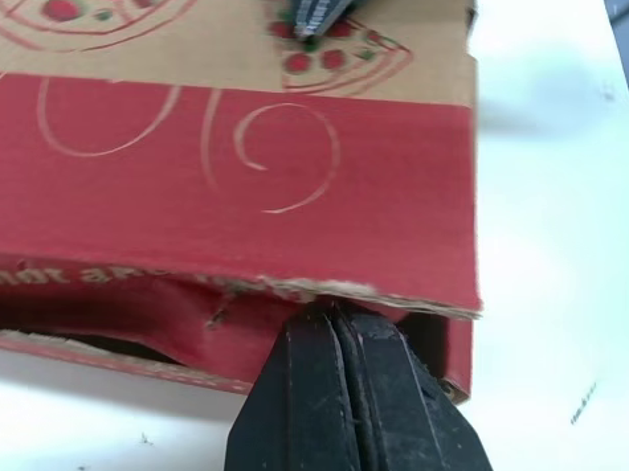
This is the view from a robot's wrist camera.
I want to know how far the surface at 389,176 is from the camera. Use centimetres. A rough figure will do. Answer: 10 centimetres
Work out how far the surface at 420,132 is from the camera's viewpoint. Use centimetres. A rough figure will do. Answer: 11 centimetres
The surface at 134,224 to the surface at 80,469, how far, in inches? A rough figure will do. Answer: 3 inches
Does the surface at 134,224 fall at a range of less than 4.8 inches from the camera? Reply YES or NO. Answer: YES
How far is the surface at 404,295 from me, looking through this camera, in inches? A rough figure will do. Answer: 3 inches
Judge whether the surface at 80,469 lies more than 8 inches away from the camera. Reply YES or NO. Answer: NO
